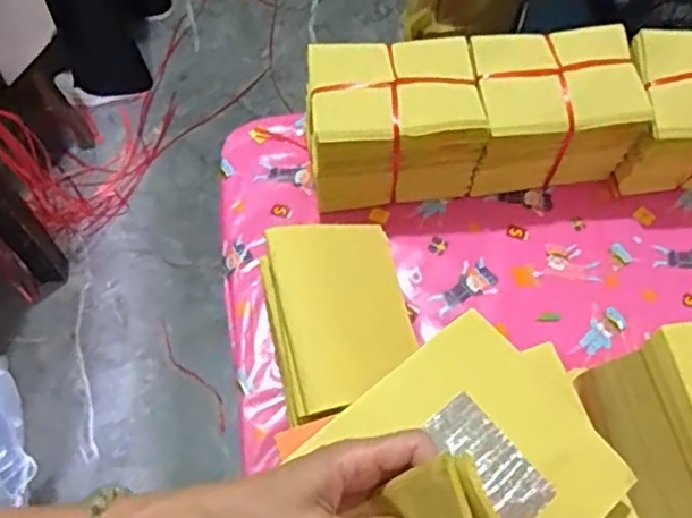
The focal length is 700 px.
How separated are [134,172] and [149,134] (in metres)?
0.10

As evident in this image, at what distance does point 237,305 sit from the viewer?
712mm

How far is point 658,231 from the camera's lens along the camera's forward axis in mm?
755

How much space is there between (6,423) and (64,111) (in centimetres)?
85.6

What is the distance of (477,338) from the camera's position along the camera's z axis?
0.50m

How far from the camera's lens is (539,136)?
26.47 inches

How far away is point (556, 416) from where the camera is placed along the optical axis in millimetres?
488

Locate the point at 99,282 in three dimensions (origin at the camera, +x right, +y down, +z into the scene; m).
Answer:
(-0.536, 0.052, 1.527)

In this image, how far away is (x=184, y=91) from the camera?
1.72 m

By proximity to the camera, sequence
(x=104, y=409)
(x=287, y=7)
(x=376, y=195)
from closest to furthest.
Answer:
1. (x=376, y=195)
2. (x=104, y=409)
3. (x=287, y=7)

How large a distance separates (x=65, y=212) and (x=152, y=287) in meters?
0.26

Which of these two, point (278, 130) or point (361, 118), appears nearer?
point (361, 118)

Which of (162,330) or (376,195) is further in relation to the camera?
(162,330)

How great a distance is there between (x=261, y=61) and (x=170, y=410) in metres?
0.87

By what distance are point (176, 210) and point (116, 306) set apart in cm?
25.1

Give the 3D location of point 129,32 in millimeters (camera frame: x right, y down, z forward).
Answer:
(-548, -575, 1765)

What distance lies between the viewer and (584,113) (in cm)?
67.2

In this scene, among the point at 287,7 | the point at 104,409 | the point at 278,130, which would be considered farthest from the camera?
the point at 287,7

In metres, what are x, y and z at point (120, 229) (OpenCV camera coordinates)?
(-0.506, -0.067, 1.574)

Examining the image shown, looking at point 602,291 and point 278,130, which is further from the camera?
point 278,130

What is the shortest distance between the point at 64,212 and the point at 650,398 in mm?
1359

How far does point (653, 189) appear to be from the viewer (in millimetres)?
775

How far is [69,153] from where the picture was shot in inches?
64.83
